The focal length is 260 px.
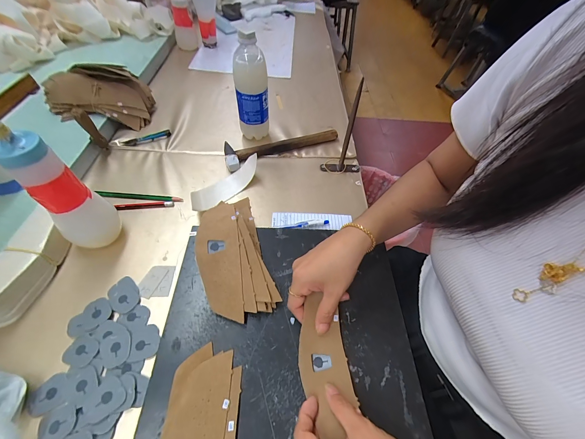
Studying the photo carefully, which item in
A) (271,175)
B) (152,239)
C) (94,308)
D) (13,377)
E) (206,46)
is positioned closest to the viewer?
(13,377)

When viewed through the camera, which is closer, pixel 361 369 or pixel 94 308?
pixel 361 369

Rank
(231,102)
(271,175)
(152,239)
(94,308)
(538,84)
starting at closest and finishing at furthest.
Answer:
(538,84) < (94,308) < (152,239) < (271,175) < (231,102)

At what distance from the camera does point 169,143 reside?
0.550m

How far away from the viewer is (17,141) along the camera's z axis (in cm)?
26.5

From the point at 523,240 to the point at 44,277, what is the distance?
539mm

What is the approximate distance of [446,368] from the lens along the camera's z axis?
0.288 metres

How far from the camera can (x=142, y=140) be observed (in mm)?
546

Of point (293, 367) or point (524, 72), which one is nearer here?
point (524, 72)

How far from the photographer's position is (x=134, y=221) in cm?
43.0

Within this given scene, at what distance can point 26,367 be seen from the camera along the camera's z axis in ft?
0.979

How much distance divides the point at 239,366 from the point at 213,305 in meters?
0.076

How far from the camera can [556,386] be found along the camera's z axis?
16.6cm

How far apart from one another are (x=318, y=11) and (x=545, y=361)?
1.418 metres

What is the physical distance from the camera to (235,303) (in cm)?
32.1

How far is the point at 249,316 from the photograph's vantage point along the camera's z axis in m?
0.326

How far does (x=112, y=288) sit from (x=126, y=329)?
0.222ft

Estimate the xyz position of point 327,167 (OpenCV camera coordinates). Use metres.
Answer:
(0.072, -0.108, 0.534)

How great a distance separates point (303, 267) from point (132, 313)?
0.238 meters

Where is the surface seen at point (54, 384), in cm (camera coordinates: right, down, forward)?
(-26.9, 18.6, 29.0)

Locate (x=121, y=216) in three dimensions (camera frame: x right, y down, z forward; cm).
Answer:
(-28.4, -0.5, 42.8)

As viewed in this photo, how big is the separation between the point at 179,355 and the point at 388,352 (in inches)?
9.74

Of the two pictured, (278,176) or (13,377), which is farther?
(278,176)
